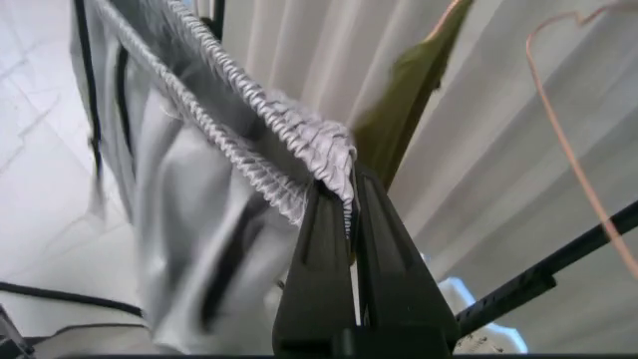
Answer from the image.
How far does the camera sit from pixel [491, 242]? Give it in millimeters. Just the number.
1075

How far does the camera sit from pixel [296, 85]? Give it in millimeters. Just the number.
1384

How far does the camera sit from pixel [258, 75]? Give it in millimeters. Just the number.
1490

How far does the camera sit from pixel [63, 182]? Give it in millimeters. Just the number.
1113

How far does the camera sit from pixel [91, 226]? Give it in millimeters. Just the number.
1042

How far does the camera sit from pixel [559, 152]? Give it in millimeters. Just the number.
854

